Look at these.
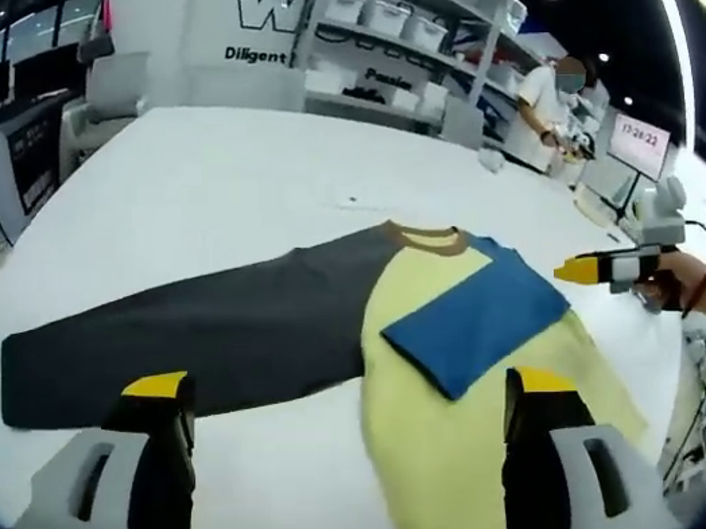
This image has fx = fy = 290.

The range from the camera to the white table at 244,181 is 0.39 m.
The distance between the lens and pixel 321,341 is 0.22 m.
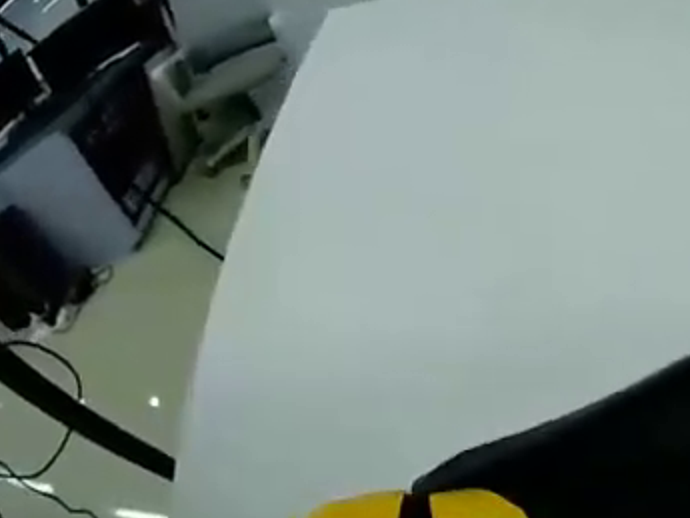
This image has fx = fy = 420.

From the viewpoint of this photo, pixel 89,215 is 1.62 m away.
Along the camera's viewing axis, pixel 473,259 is 0.22 m out.
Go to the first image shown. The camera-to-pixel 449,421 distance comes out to 0.18 m.
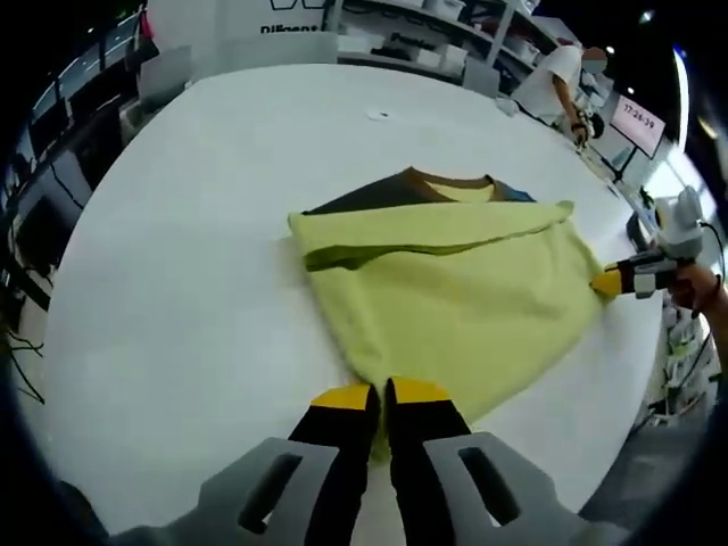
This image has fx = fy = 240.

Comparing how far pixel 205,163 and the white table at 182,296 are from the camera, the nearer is the white table at 182,296.
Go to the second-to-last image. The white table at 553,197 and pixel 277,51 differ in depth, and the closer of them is the white table at 553,197.
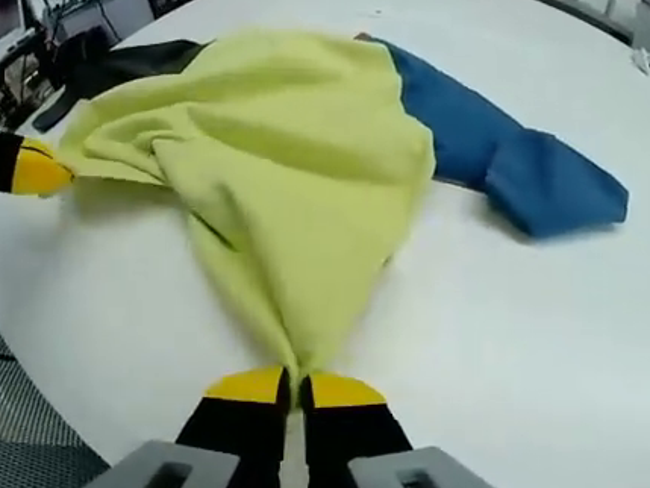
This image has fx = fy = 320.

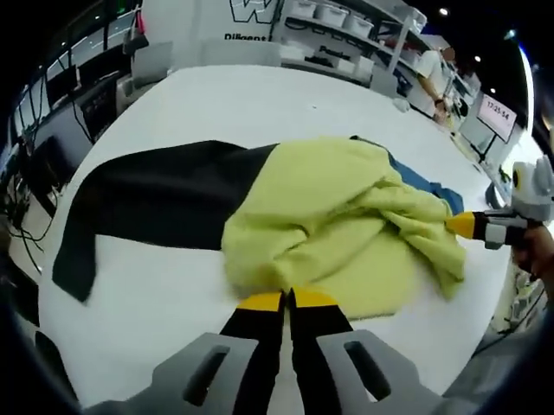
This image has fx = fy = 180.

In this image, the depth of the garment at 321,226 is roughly 0.15 m.
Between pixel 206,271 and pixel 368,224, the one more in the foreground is pixel 206,271.
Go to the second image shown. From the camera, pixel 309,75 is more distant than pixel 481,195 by 0.25 m.
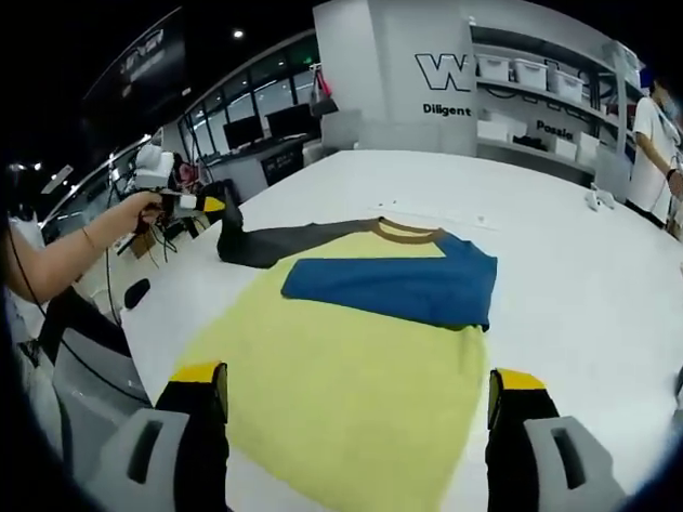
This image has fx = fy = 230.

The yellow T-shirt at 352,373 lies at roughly 0.22 m from the camera.
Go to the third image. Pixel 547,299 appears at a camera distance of 0.16 m.
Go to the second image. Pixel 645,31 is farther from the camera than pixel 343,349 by 0.19 m.
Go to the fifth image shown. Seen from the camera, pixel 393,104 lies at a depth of 0.79 m.
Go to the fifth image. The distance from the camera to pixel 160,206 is 0.15 m.
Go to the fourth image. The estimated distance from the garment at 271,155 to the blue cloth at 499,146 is 0.17 m.
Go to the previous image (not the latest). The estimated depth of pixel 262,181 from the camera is 0.18 m.
